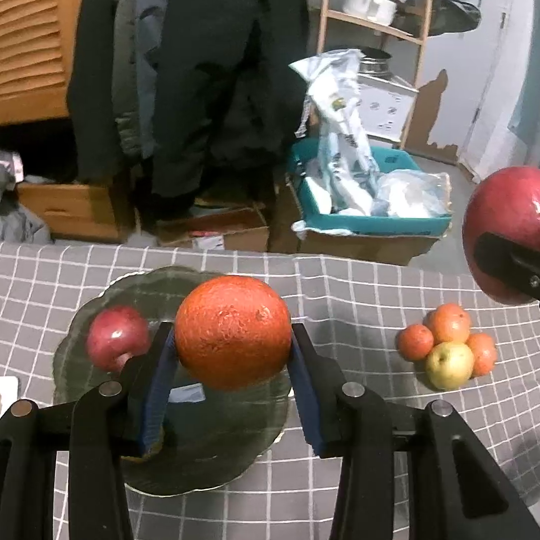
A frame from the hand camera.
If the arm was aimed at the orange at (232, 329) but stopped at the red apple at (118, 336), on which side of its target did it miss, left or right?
left
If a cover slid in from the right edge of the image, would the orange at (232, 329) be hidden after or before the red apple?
before
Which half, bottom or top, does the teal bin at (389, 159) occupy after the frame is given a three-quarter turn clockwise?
top
